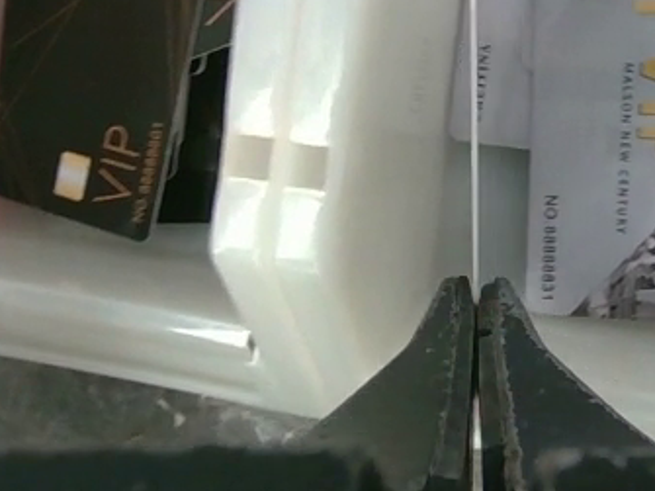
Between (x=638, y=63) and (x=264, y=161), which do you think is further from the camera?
(x=638, y=63)

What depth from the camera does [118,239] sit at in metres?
0.226

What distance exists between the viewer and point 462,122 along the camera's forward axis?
0.194 meters

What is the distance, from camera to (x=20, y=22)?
0.229m

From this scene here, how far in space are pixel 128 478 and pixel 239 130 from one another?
0.106 meters

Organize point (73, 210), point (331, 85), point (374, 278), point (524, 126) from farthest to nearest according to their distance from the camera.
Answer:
point (73, 210), point (524, 126), point (374, 278), point (331, 85)

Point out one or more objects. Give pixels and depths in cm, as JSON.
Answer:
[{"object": "credit card", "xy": [470, 81], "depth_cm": 19.3}]

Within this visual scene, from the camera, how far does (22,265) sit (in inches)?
8.17

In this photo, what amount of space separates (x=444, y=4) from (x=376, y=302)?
0.069 m

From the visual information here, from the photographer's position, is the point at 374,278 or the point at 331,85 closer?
the point at 331,85

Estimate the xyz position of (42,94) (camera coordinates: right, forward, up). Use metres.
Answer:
(-0.070, 0.227, 0.038)

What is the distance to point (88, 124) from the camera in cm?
22.1

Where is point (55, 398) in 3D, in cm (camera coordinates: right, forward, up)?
(-7.2, 24.9, -4.1)

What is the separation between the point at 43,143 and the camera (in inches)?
8.93

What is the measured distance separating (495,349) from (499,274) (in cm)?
10.1

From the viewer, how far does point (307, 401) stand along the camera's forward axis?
180 millimetres

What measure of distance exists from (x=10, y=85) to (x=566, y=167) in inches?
5.61

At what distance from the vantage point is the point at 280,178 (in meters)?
0.137
